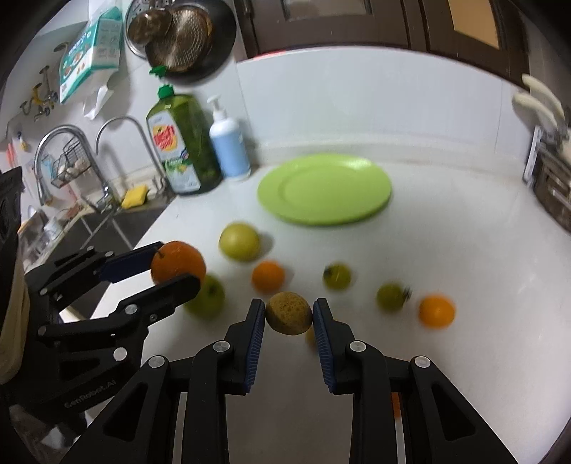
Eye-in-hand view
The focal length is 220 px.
What depth does the camera see the surface at <210, 116> at?
Answer: Estimated at 41.7 cm.
What's the depth of the surface at <353, 360> in this frame?
Answer: The depth is 7.1 cm.
I'm wondering how far the surface at <126, 343> is from the surface at <353, 360>.
Answer: Around 9.8 cm.
What is the depth value of the surface at <395, 327>?
Answer: Somewhere near 17.8 cm.
How much distance lies between the surface at <395, 327> and the surface at <421, 170>, point to point?
Answer: Close to 34.7 cm.
